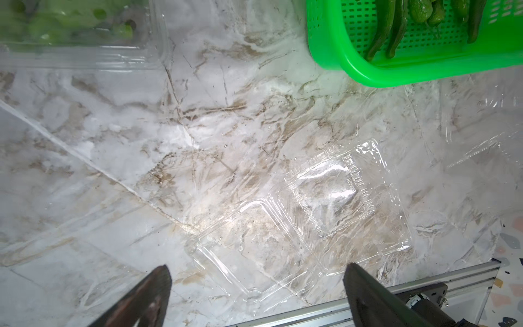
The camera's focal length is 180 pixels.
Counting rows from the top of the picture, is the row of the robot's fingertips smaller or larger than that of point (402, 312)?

Smaller.

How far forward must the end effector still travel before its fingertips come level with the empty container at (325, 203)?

0.183 m.

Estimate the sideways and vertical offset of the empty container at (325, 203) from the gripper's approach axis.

0.110 m right; 0.096 m down.

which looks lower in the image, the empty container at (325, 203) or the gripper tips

The gripper tips.

